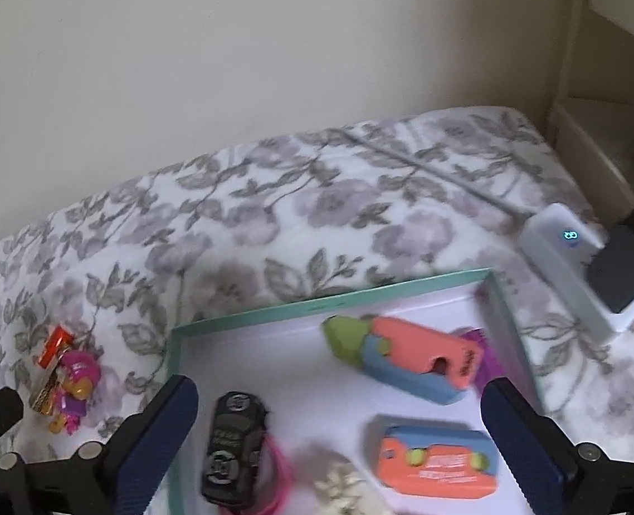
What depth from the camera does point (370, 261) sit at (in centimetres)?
26.5

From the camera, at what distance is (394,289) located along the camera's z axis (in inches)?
8.55

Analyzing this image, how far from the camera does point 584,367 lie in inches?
7.03

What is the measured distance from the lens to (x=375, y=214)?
0.289 meters

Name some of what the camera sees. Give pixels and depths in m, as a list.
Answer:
- tray (330, 305): 0.225 m

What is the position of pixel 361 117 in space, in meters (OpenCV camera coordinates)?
(0.053, -0.174, 0.396)

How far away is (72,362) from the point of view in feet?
0.732

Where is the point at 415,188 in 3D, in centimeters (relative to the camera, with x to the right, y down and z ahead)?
(8.9, -6.4, 29.9)

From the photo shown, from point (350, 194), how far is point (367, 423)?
0.196 metres

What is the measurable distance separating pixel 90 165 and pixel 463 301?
49.2cm

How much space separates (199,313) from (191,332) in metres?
0.038

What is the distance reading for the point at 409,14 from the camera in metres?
0.300

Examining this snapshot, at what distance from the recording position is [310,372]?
219 mm

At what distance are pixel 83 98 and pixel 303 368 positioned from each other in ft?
1.391

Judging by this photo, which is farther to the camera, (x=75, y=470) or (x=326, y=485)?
(x=326, y=485)

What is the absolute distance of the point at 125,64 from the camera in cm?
31.4

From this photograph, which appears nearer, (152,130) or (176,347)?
(176,347)

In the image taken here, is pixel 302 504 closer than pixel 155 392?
Yes
